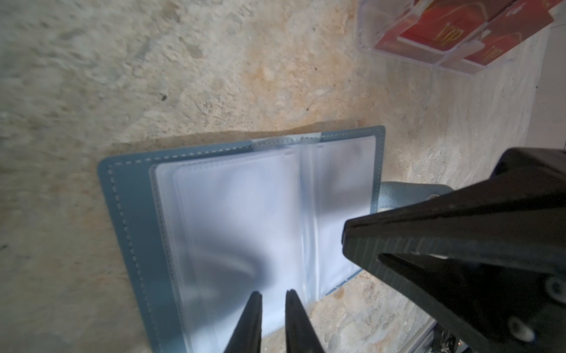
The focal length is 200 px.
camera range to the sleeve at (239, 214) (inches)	3.7
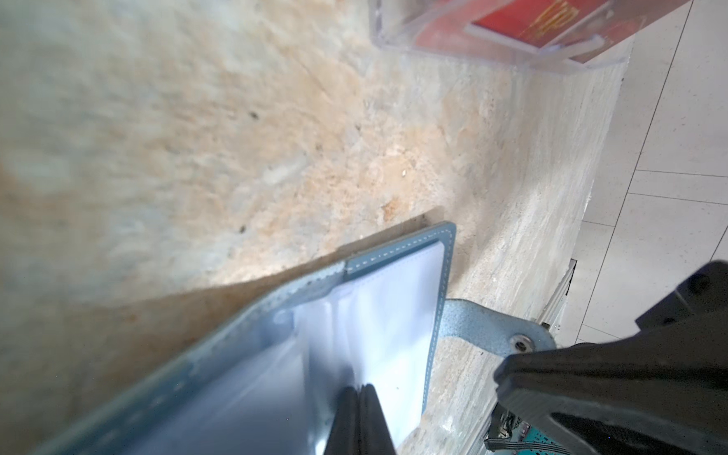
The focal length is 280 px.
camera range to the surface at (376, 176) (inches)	3.3
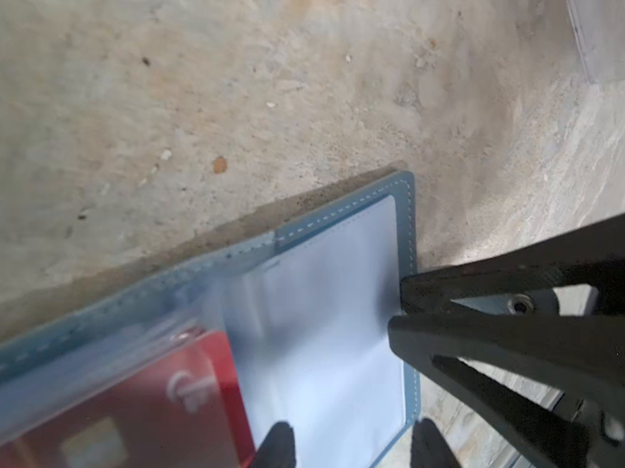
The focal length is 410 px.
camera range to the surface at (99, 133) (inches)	3.1
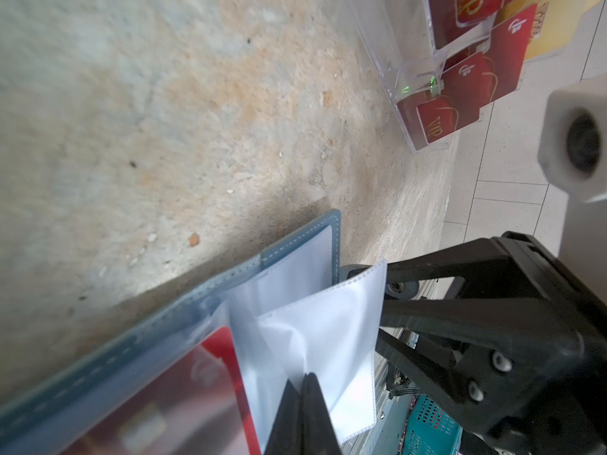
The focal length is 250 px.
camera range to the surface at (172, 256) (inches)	2.8
